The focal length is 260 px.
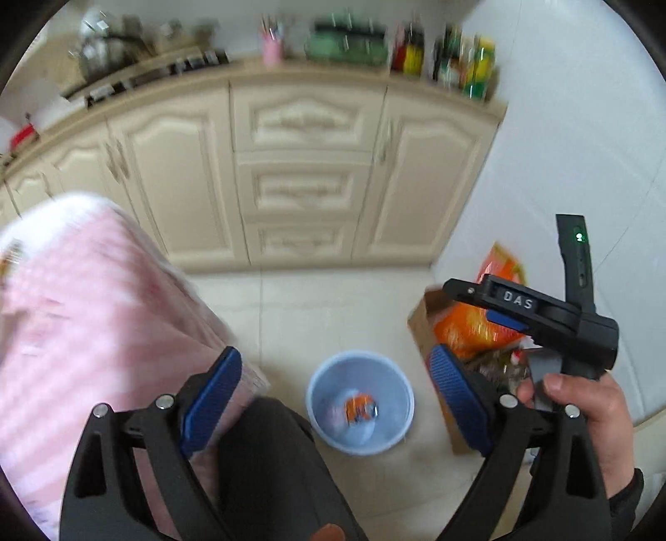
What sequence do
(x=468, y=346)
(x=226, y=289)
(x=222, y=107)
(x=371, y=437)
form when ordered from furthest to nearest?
(x=226, y=289), (x=468, y=346), (x=371, y=437), (x=222, y=107)

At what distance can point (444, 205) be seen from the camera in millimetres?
869

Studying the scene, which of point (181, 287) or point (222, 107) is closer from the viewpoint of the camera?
point (181, 287)

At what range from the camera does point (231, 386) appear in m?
0.10

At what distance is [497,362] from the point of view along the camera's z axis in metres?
0.63

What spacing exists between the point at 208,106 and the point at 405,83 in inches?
20.34

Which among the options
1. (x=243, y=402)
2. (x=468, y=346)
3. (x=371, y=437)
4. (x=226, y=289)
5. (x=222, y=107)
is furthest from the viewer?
(x=226, y=289)

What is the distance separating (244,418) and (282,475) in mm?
81

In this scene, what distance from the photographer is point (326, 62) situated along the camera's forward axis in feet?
1.82

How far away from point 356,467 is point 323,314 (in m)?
0.56

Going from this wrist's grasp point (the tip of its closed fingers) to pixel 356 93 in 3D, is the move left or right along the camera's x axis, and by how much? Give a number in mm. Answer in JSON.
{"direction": "right", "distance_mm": 55}

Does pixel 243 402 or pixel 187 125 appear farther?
pixel 187 125

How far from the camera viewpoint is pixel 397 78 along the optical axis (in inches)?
19.93

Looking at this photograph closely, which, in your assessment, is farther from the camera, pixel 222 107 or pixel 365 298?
pixel 365 298

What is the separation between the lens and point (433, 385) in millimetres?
821

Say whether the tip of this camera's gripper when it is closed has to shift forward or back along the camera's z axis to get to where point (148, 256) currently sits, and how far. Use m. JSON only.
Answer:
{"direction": "forward", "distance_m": 0.069}

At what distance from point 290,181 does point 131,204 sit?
56.5cm

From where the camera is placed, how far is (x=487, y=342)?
2.196ft

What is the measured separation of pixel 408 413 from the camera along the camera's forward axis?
0.54 m

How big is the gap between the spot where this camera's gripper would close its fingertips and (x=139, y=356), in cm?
10.9

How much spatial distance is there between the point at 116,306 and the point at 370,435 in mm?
720

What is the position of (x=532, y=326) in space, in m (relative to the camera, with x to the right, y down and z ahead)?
(0.149, 0.036, 0.149)

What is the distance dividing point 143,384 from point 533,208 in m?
0.86

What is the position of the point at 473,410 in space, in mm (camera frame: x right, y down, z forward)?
(47, 45, 70)

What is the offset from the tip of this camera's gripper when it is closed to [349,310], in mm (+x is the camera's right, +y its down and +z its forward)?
(57, 91, 863)

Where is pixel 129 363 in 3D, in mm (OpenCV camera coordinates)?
(-105, 43, 95)

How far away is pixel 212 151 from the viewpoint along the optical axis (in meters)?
0.59
